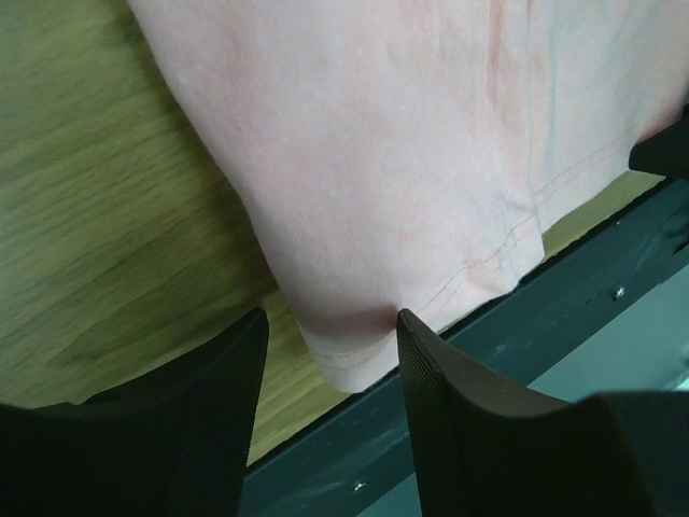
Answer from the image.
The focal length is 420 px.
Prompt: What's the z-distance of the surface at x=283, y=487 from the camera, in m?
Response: It's roughly 0.230 meters from the lens.

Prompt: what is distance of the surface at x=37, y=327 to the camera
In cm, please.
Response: 11.6 centimeters or so.

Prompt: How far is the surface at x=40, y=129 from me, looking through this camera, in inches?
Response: 3.6 inches, roughly.

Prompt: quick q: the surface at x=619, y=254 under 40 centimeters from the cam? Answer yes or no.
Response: yes

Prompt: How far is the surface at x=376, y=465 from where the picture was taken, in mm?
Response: That's 274 millimeters.

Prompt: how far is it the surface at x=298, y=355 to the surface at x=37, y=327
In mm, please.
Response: Just about 94 millimeters.

